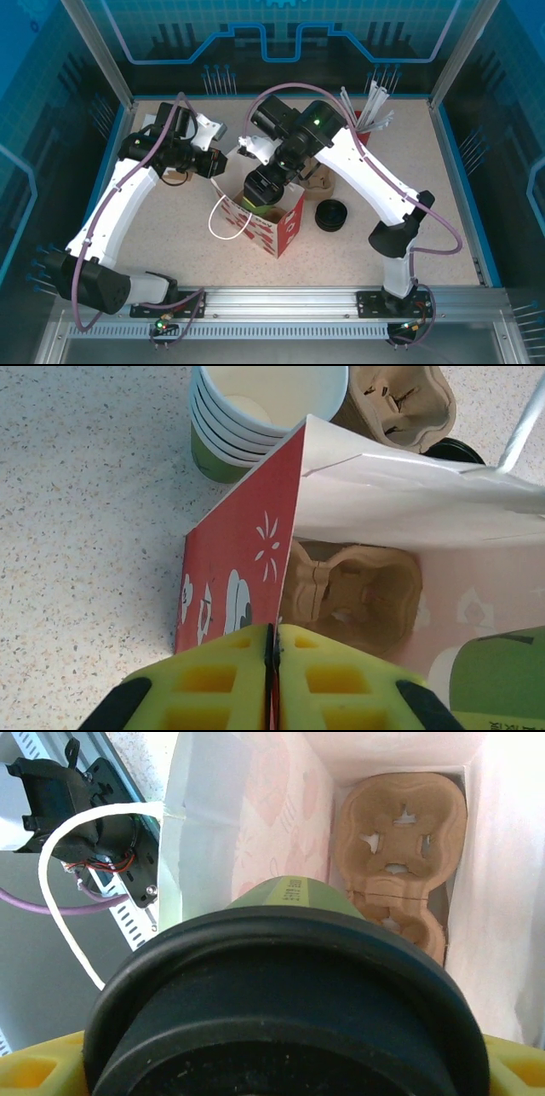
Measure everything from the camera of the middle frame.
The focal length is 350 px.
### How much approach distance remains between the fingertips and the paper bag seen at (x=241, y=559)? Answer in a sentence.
Along the gripper's pointing direction, the paper bag seen at (x=241, y=559) lies ahead of the fingertips by 0.034 meters.

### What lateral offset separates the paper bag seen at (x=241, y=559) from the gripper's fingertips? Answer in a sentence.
In the left-right direction, the paper bag seen at (x=241, y=559) is displaced from the claw by 0.011 meters to the left.

